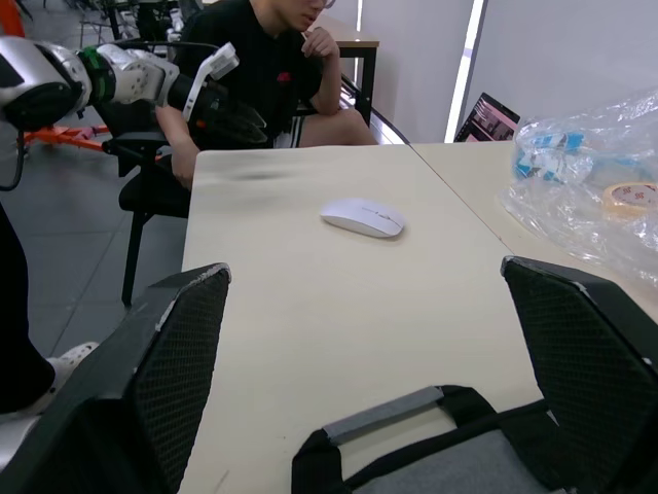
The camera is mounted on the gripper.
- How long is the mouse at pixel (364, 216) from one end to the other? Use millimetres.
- 105 millimetres
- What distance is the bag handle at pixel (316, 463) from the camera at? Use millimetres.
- 267 millimetres
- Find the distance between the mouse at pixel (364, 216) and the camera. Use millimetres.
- 511 millimetres
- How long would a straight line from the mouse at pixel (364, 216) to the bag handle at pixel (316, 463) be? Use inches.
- 12.1 inches
